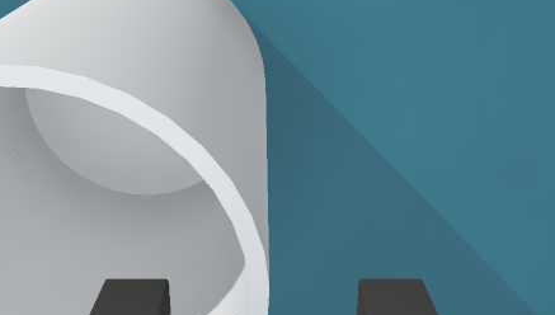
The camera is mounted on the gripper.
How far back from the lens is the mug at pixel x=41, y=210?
approx. 0.191 meters
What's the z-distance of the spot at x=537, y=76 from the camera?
approx. 0.216 meters
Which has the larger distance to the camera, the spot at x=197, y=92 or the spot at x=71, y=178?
the spot at x=71, y=178
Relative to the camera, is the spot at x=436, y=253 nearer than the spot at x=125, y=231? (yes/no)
no
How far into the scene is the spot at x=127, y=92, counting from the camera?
approx. 0.100 meters
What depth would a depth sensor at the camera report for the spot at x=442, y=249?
approx. 0.236 meters
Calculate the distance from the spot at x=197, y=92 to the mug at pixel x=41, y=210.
approx. 0.089 meters
